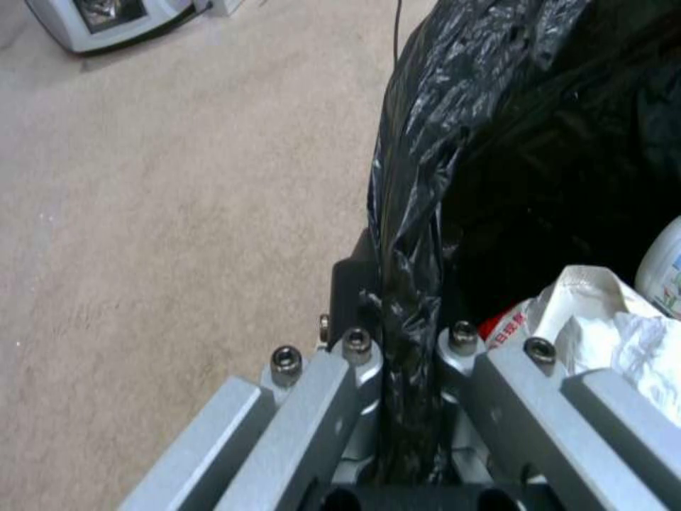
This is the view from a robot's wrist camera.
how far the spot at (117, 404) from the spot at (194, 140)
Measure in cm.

I get 42.6 centimeters.

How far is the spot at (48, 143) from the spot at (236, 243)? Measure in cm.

Roughly 60.8 centimeters.

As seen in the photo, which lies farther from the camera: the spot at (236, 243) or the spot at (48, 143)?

The spot at (48, 143) is deeper.

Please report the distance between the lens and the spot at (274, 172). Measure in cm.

Estimated at 65.3 centimeters.

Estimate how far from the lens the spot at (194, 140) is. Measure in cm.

Around 73.6 centimeters.

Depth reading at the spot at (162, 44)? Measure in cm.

It's 96.5 centimeters away.

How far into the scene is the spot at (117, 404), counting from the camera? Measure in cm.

Estimated at 48.6 centimeters.

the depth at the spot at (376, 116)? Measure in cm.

Roughly 68.7 centimeters from the viewpoint.

